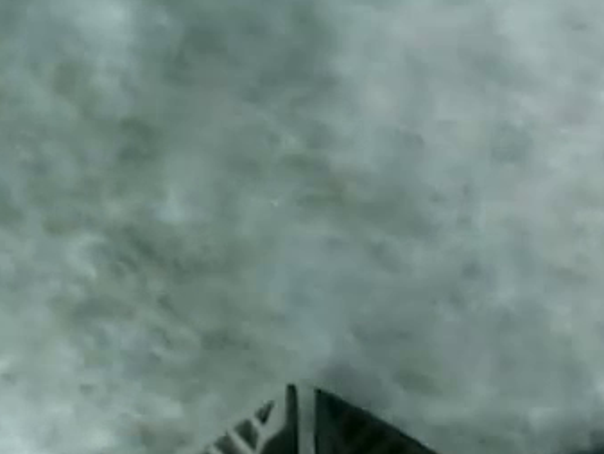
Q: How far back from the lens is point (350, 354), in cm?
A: 13 centimeters
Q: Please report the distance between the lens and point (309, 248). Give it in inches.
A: 5 inches
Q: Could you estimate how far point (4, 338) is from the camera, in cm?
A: 13 centimeters
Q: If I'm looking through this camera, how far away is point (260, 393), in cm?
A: 13 centimeters
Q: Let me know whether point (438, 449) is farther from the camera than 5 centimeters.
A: yes
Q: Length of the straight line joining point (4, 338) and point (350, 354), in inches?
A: 2 inches
